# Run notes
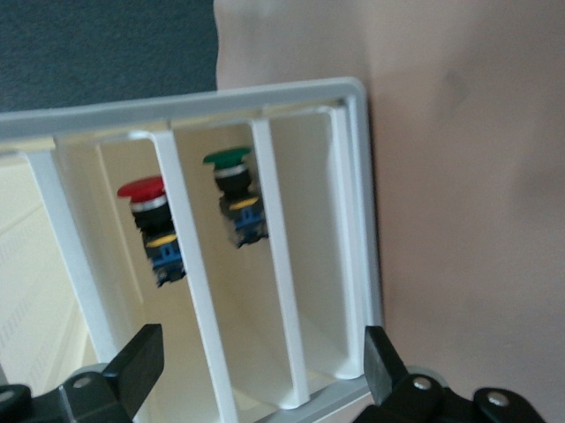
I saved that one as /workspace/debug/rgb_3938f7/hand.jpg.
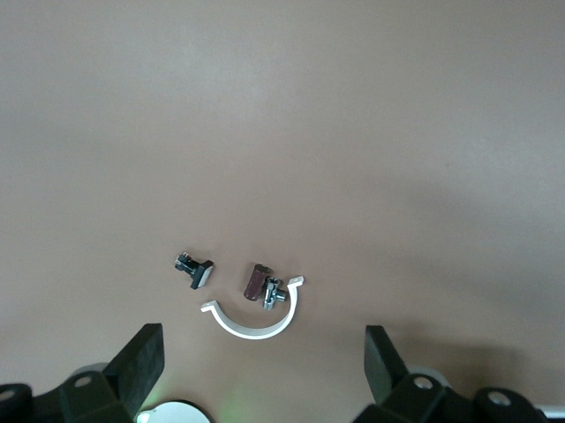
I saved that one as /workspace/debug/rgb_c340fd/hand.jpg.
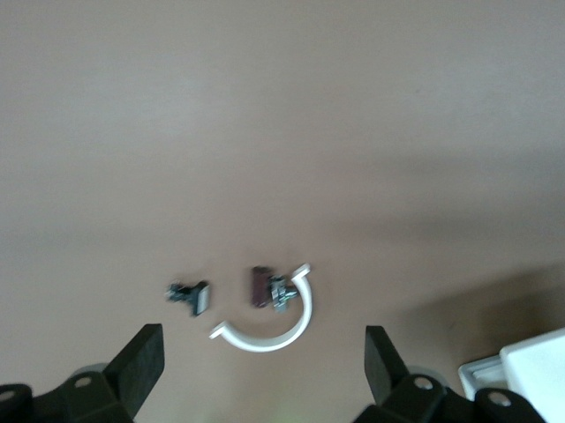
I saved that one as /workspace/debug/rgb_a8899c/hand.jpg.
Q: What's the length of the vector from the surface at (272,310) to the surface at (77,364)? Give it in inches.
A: approximately 14.7 inches
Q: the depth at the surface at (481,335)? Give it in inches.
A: approximately 22.8 inches
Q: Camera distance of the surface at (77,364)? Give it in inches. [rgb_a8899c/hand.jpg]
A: approximately 24.2 inches
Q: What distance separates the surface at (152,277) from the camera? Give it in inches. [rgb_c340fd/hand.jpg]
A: approximately 25.8 inches
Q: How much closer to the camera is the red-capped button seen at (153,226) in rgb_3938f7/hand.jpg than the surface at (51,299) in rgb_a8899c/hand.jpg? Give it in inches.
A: 13.1 inches
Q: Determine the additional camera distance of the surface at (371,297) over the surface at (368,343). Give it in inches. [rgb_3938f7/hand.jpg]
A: approximately 6.5 inches
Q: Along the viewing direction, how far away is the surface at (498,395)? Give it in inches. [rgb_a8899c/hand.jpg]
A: approximately 3.8 inches
